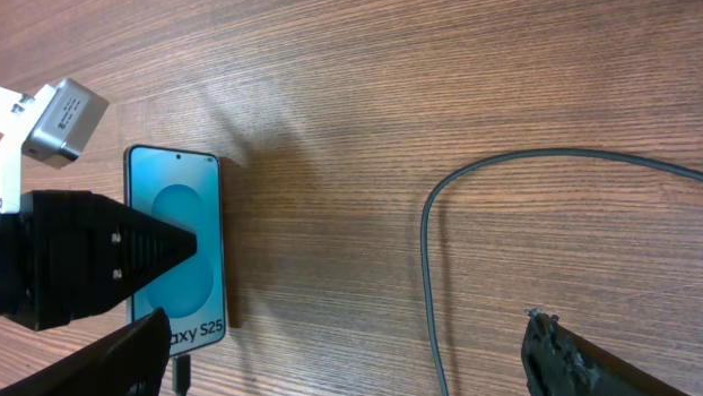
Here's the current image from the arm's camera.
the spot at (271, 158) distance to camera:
0.274 meters
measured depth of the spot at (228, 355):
0.288 meters
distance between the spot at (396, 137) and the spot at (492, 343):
0.138 meters
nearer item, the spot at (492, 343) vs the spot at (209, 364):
the spot at (492, 343)
